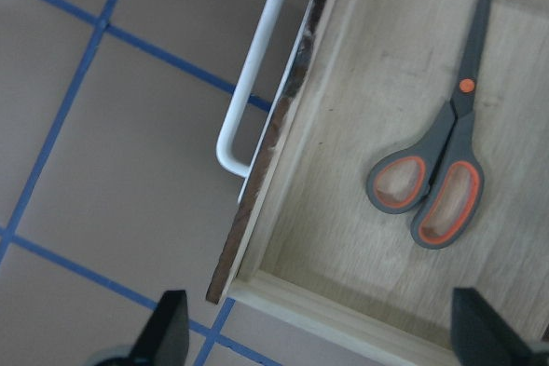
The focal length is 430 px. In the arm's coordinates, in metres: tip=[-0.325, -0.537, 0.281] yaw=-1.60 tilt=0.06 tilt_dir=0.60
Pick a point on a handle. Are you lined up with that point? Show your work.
Handle: pixel (446, 211)
Going straight down, the gripper lands at: (308, 206)
Offset right in the image ≈ 0.102 m
Offset up in the image ≈ -0.001 m
Image right, in the arm's axes = (cos(yaw), sin(yaw)) = (cos(-1.60), sin(-1.60)) = (-0.029, -1.000)
Image up, in the arm's axes = (-sin(yaw), cos(yaw)) = (1.000, -0.029)
Move = offset right · image right + offset up · image up = 0.102 · (-0.029, -1.000) + (-0.001) · (1.000, -0.029) = (-0.004, -0.102) m
Goal = tip + move = (-0.325, -0.537) + (-0.004, -0.102) = (-0.329, -0.639) m
Distance to move = √((-0.004)² + (-0.102)²) = 0.102 m
Lined up (within 0.02 m)? 0.102 ≥ 0.02, so no
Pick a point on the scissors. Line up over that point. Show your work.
Scissors: pixel (436, 172)
Going straight down, the gripper lands at: (308, 206)
Offset right in the image ≈ 0.093 m
Offset up in the image ≈ 0.028 m
Image right, in the arm's axes = (cos(yaw), sin(yaw)) = (cos(-1.60), sin(-1.60)) = (-0.029, -1.000)
Image up, in the arm's axes = (-sin(yaw), cos(yaw)) = (1.000, -0.029)
Move = offset right · image right + offset up · image up = 0.093 · (-0.029, -1.000) + 0.028 · (1.000, -0.029) = (0.025, -0.094) m
Goal = tip + move = (-0.325, -0.537) + (0.025, -0.094) = (-0.300, -0.631) m
Distance to move = √(0.025² + (-0.094)²) = 0.097 m
Lined up to begin with (within 0.02 m)? 0.097 ≥ 0.02, so no
